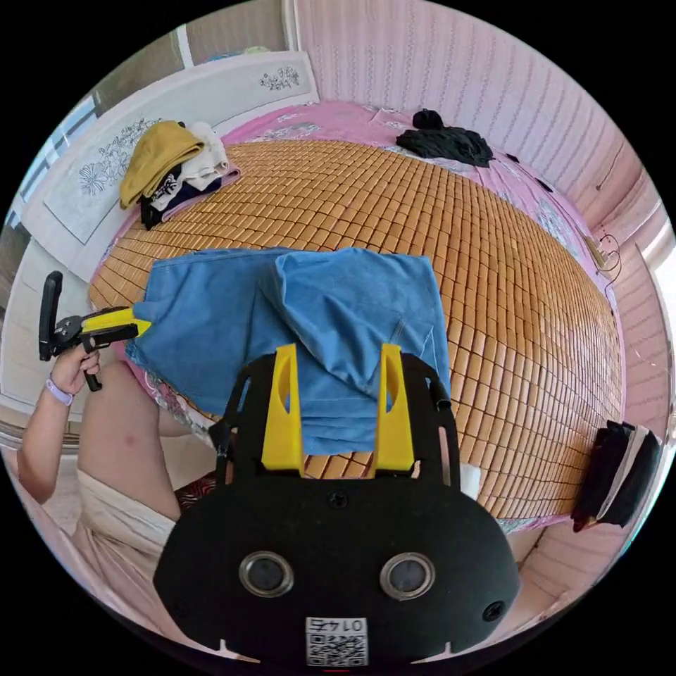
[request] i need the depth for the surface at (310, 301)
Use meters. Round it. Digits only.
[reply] 0.26
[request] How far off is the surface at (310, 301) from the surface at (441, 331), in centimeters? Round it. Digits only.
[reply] 19
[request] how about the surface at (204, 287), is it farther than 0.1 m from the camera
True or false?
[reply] True.
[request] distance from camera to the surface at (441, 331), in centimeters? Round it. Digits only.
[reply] 26
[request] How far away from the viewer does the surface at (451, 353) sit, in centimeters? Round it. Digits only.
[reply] 26
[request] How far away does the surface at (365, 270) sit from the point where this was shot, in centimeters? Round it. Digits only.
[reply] 28
